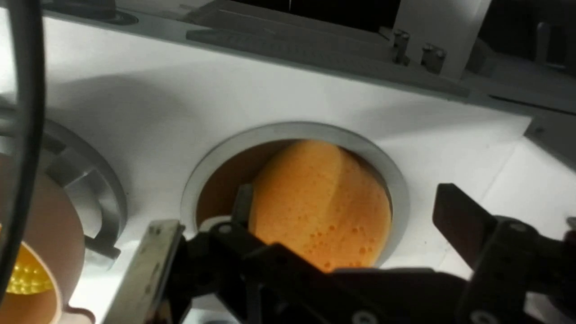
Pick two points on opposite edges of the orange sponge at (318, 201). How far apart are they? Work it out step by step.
True span ≈ 9.9 cm
Endpoints: (258, 172), (388, 236)
Span in pixels = √((388 - 258)² + (236 - 172)²) = 145 px
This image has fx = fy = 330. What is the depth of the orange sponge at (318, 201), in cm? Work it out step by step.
Distance from the camera = focal length · true span / span in pixels = 330 · 9.9 / 145 = 22.5 cm
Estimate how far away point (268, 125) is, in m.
0.209
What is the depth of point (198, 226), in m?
0.239
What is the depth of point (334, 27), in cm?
51.1
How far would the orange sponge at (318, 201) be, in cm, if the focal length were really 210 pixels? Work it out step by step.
Distance from the camera = focal length · true span / span in pixels = 210 · 9.9 / 145 = 14.3 cm
